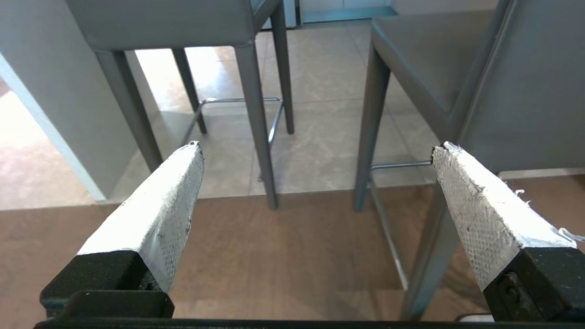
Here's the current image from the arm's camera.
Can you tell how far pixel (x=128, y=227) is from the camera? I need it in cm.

7.8cm

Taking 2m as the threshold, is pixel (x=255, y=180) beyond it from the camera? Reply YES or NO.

NO

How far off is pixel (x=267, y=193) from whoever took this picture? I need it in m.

0.898m

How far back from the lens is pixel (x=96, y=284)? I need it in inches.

2.5in

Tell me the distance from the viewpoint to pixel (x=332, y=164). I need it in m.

1.082m

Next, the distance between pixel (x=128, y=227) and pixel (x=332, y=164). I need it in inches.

40.2in

